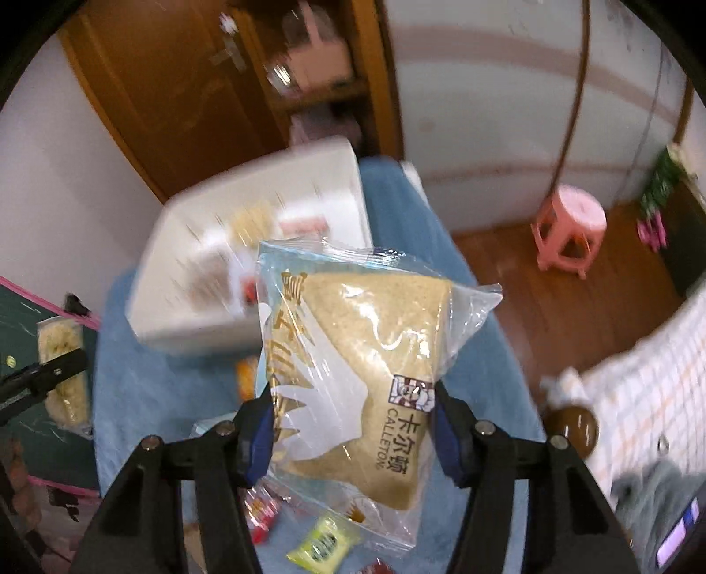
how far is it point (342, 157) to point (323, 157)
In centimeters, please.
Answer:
About 2.6 cm
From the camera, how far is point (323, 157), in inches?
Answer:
About 13.2 in
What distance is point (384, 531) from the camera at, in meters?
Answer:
About 0.085 m
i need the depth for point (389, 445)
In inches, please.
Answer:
About 3.6 in
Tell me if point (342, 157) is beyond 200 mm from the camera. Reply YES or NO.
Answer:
YES
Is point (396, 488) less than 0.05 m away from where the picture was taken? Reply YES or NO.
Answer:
NO
